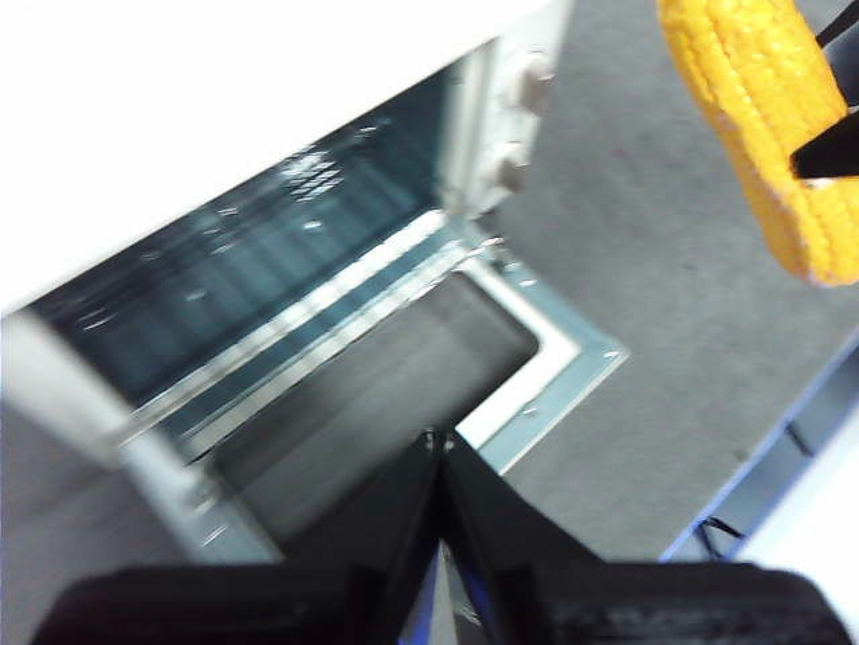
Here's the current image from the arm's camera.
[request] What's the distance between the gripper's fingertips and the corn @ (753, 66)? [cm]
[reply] 17
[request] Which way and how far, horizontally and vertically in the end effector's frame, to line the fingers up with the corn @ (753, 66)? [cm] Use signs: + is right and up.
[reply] [10, 8]
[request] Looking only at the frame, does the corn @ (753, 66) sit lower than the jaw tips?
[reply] no
